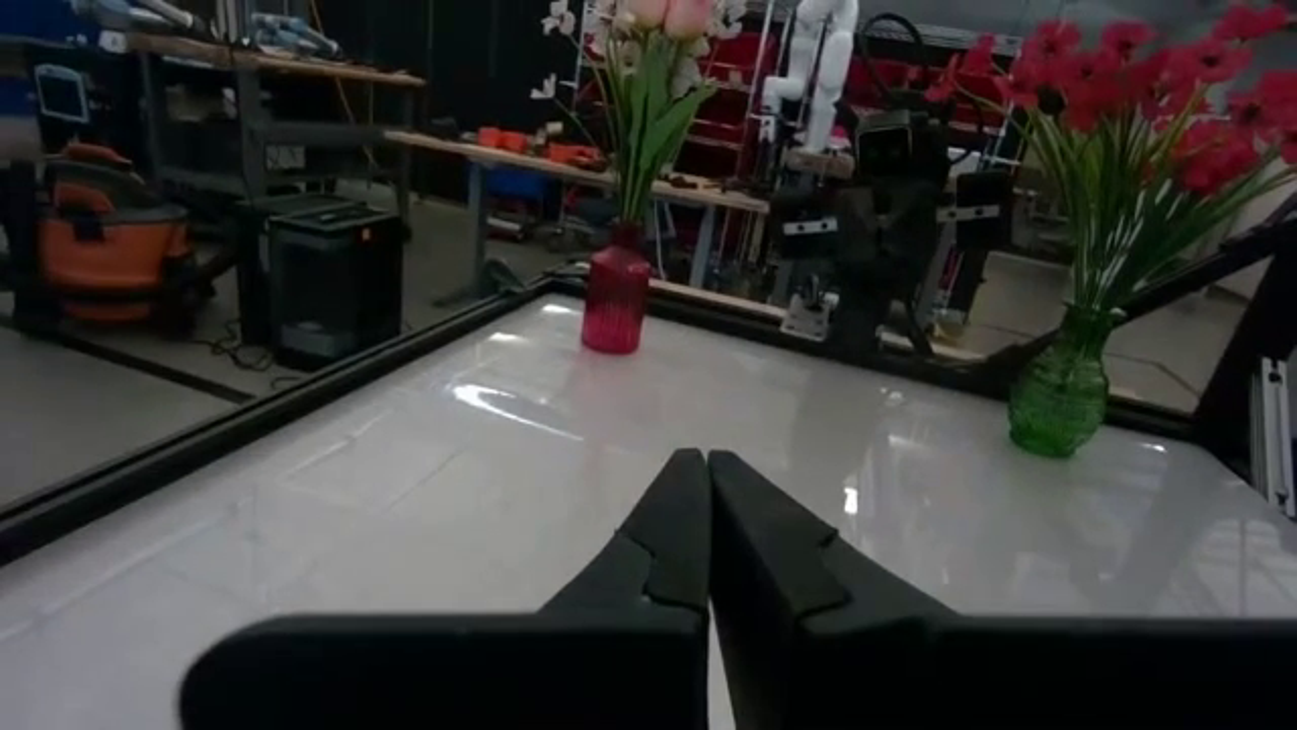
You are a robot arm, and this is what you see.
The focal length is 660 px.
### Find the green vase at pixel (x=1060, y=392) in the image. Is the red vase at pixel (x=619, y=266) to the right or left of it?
left

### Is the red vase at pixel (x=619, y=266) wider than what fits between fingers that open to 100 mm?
no

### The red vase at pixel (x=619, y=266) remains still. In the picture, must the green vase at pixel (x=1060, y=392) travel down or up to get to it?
up

